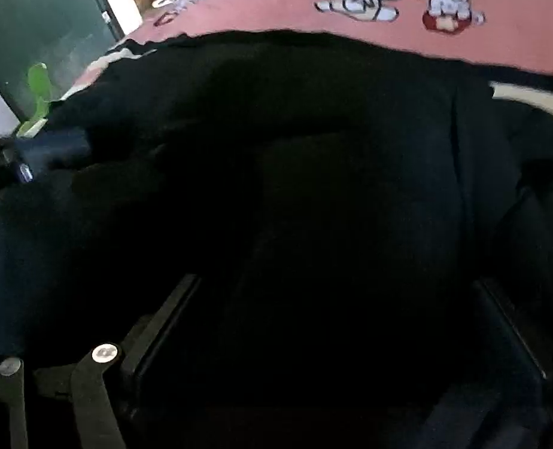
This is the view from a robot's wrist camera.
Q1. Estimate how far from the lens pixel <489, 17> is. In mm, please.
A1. 376 millimeters.

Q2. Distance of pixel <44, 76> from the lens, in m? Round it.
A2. 1.24 meters.

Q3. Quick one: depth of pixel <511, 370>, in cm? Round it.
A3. 7 centimeters.

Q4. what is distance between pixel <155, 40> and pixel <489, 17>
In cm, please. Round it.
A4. 54 centimeters.

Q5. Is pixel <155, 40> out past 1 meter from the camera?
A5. No.

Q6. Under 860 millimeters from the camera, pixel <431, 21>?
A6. Yes.

